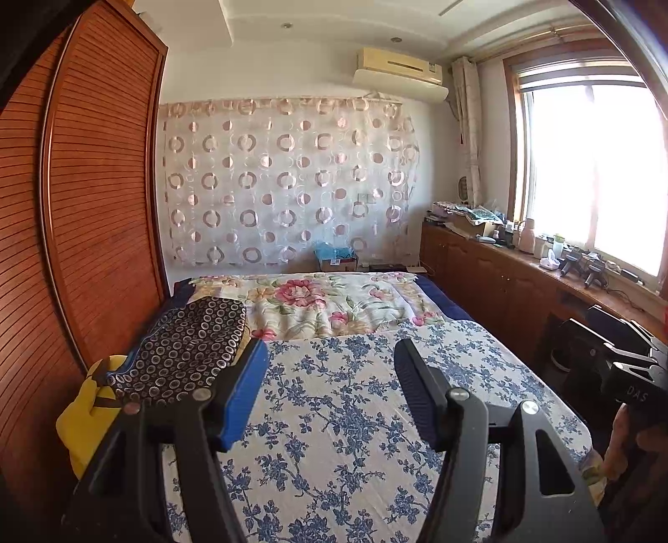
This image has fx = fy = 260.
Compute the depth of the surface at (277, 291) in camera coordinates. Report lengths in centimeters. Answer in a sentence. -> The camera sees the surface at (277, 291) at a depth of 133 cm.
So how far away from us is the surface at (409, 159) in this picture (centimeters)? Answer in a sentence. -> The image puts the surface at (409, 159) at a depth of 205 cm.
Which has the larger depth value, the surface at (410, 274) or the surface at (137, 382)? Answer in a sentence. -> Checking the surface at (410, 274) against the surface at (137, 382), the farther from the camera turns out to be the surface at (410, 274).
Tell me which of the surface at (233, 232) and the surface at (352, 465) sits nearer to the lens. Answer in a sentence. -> The nearer to the camera, of the surface at (233, 232) and the surface at (352, 465), is the surface at (352, 465).
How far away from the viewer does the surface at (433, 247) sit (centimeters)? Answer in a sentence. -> The camera sees the surface at (433, 247) at a depth of 218 cm.
